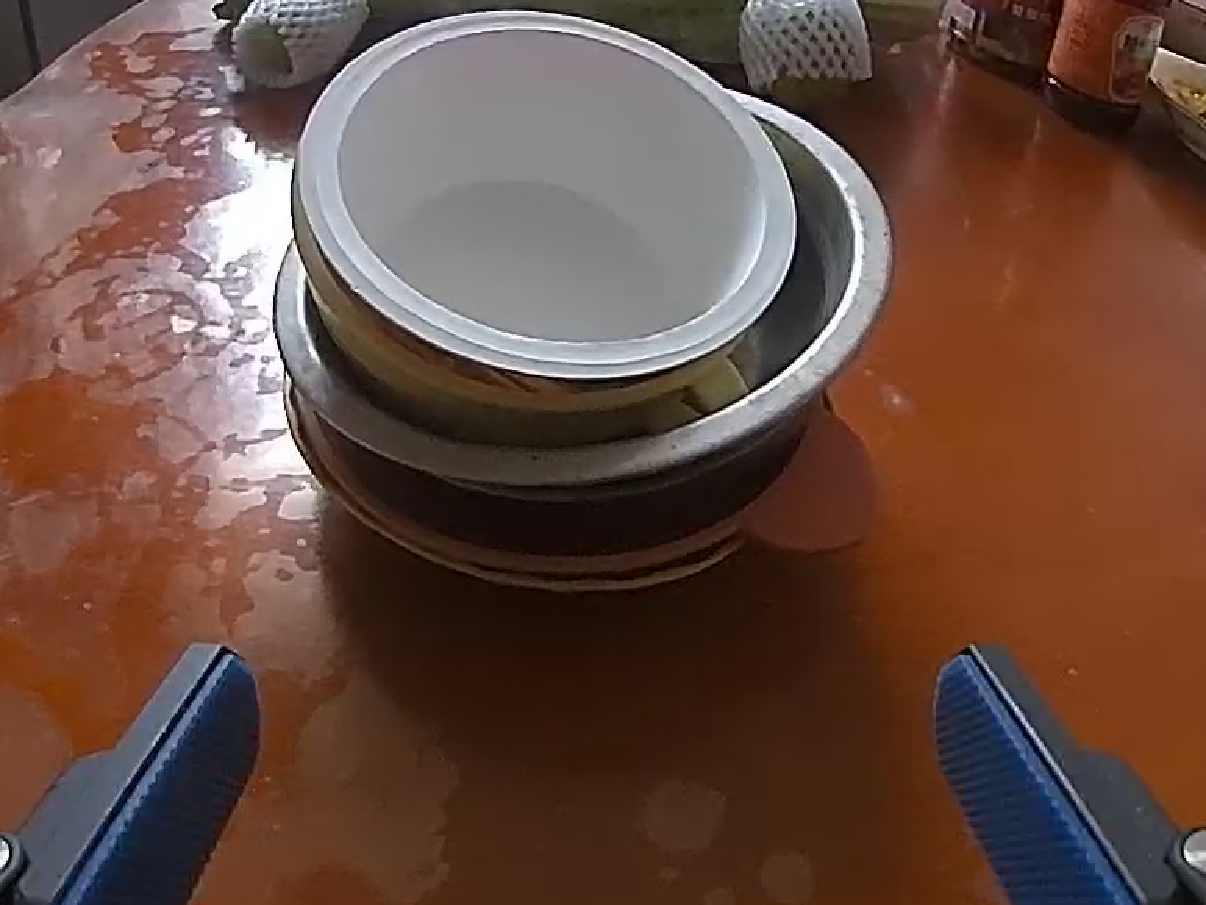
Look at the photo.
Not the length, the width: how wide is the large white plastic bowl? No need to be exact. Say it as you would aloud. eleven centimetres
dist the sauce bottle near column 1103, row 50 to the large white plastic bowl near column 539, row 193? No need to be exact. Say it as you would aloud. thirty-eight centimetres
